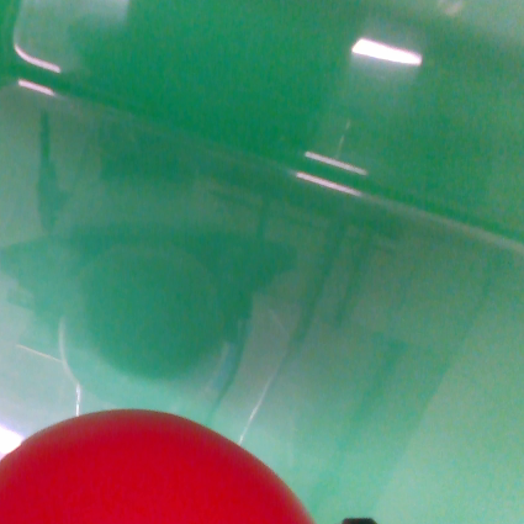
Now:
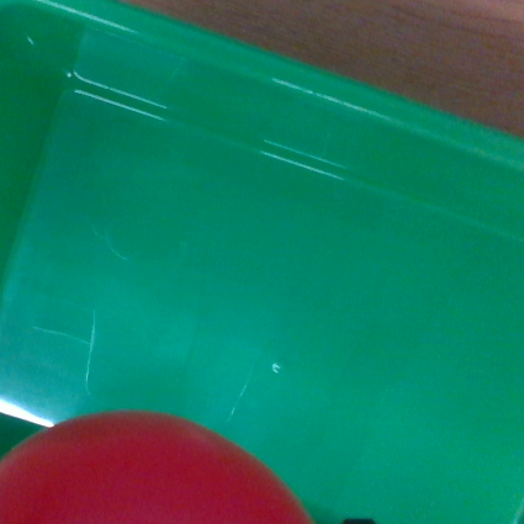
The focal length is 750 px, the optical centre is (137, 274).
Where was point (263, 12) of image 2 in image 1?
out of view
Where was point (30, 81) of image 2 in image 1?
out of view
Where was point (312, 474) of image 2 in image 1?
out of view
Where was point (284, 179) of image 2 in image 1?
[403, 246]
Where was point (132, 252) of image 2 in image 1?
[122, 374]
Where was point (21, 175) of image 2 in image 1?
out of view
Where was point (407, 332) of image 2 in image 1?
out of view
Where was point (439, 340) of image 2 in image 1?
out of view
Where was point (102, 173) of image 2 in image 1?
[67, 233]
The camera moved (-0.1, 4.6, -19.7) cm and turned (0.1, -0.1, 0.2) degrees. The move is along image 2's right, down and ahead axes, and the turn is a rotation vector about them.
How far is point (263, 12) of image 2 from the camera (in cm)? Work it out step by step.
Same point in image 1: out of view, so can't triangulate
Estimated depth ≈ 41.7 cm
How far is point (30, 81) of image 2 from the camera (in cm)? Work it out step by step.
Same point in image 1: out of view, so can't triangulate
Estimated depth ≈ 37.0 cm
